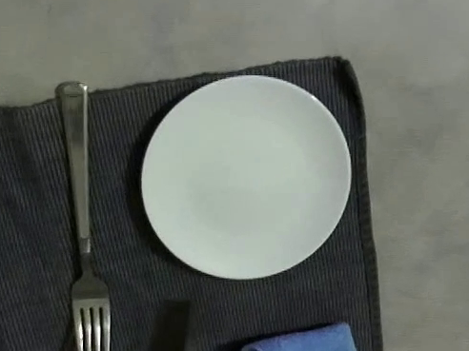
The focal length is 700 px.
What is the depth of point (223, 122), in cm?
44.5
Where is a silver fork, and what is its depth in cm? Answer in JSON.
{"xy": [89, 292], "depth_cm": 47.5}
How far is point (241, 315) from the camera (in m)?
0.509
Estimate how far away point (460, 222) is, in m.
0.518
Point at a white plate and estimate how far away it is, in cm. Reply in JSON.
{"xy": [245, 166], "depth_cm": 46.1}
